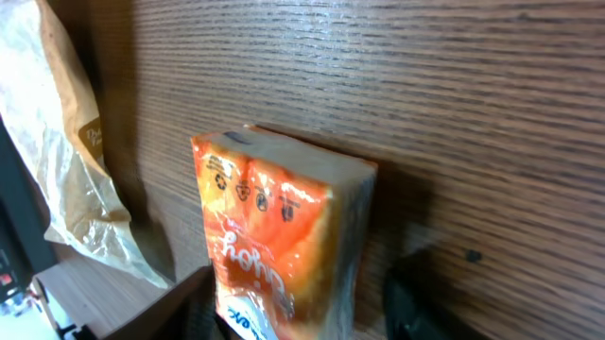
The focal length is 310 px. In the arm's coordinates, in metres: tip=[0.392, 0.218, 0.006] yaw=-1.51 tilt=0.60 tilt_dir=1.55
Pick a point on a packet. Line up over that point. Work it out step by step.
Packet: at (286, 190)
Spot straight below the gripper: (298, 281)
Error right in the picture ~ 0.003 m
Error up in the picture ~ 0.036 m
Picture right, in the arm's axes = (cos(yaw), sin(yaw)) = (cos(-1.51), sin(-1.51)) = (0.061, -0.998)
Picture up, in the arm's axes = (-sin(yaw), cos(yaw)) = (0.998, 0.061)
Move = error right * picture right + error up * picture up = 0.003 * (0.061, -0.998) + 0.036 * (0.998, 0.061) = (0.036, -0.001) m
Target = tip + move = (0.392, 0.218) + (0.036, -0.001) = (0.428, 0.217) m
Length of the move = sqrt(0.036**2 + (-0.001)**2) = 0.036 m
Lined up already (within 0.02 m)? 0.036 >= 0.02, so no
